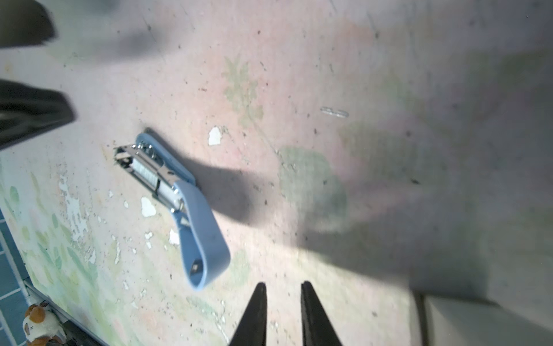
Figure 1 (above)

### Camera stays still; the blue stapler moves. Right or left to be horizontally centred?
Right.

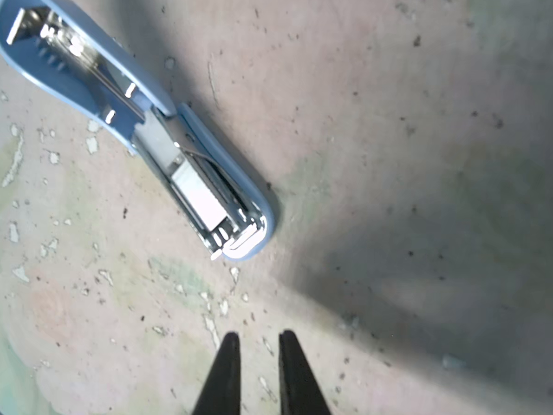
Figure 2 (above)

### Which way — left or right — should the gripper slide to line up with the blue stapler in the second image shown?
Left.

